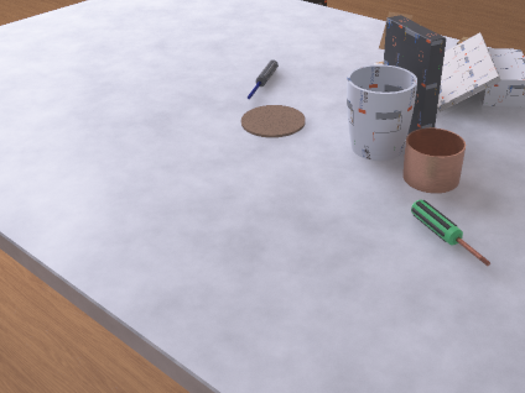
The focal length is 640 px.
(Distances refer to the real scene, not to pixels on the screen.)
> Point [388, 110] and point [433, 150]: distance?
8.3 cm.
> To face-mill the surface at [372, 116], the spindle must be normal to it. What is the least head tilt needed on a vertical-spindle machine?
86 degrees.
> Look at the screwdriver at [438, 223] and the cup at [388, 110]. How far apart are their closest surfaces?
10.9 cm.
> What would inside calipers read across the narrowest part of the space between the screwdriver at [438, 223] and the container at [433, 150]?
3.9 cm.
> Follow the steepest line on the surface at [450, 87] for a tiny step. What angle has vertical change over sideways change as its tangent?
34 degrees.
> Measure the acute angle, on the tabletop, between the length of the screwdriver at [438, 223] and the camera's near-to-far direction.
26 degrees.
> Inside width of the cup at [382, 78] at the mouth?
7.9 cm.
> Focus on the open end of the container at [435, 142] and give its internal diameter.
6.5 cm.
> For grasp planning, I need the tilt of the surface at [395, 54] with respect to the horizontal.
90 degrees.
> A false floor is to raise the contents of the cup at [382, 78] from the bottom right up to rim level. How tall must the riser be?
9.2 cm.
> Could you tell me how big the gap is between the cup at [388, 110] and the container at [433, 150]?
1.8 cm.
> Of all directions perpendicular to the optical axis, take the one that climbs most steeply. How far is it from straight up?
35 degrees.
